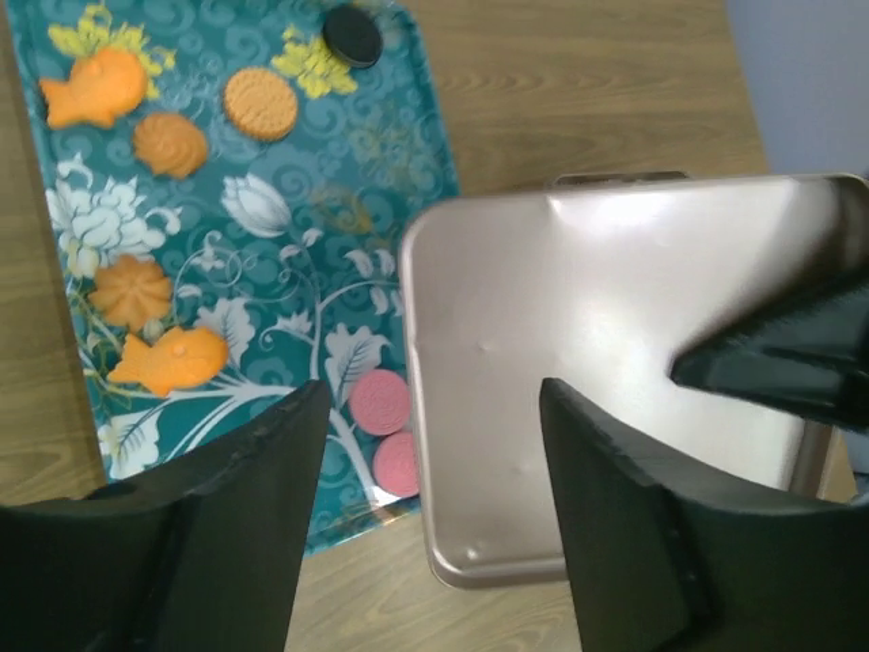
To find the orange cookie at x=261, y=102 in the image after spotting the lid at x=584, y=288, should I look right or left?
Answer: Left
Should someone behind the camera, looking the same way, grab the lid with their left or right hand if they want to reach across their body?
Answer: Left
Would the orange cookie need a longer hook than the lid to pull it in to the camera?
Answer: Yes
With two side-by-side cameras at this spot, which would have the smaller pixel offset between views: the orange cookie or the lid?
Answer: The orange cookie
Pushing the orange cookie from its right side in the image, would it travel toward the edge or the middle of the photo?
Answer: The edge
